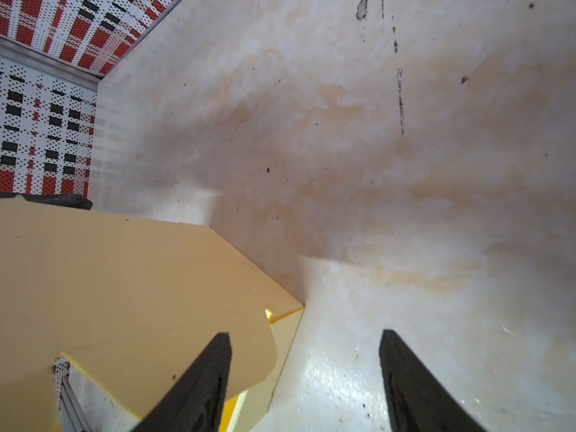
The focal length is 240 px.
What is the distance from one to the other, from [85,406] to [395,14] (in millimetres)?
784

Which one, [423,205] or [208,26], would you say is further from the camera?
[208,26]

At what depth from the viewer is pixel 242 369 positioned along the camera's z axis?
122mm

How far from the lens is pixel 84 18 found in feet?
1.661

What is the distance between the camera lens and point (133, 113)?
47.6 centimetres

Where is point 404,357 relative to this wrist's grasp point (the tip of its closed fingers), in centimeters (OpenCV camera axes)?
(3.1, -0.8, -2.2)

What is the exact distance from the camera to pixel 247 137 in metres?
0.251

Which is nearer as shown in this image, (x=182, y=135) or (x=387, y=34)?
(x=387, y=34)

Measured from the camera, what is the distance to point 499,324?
116 millimetres

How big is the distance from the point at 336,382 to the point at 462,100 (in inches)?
7.37

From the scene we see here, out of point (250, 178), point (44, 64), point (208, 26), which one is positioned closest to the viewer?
point (250, 178)

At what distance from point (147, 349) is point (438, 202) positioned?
163 millimetres

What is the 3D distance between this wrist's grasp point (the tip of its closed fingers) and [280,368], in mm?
125

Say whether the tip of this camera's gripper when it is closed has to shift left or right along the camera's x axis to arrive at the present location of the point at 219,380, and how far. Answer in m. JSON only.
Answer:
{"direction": "left", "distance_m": 0.030}

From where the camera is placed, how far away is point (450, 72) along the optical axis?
13.5 centimetres

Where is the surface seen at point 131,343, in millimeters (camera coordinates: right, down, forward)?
(-68, 52, 111)

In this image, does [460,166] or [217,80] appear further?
[217,80]

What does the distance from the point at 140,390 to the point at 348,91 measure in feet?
0.649

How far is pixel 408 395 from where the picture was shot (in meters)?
0.064

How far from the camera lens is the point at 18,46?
58.1cm

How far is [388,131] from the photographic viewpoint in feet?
0.515

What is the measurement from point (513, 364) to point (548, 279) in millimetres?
42

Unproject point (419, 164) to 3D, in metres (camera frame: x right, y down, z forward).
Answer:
(0.081, -0.030, 0.143)

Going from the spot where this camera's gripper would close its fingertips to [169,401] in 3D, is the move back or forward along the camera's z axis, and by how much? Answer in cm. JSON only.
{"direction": "back", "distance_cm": 2.4}

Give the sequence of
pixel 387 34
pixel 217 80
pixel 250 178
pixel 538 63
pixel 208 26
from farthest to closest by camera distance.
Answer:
pixel 208 26 → pixel 217 80 → pixel 250 178 → pixel 387 34 → pixel 538 63

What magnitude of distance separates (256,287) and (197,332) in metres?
0.068

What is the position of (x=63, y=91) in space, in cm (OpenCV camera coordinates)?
(-58.1, -30.4, 65.9)
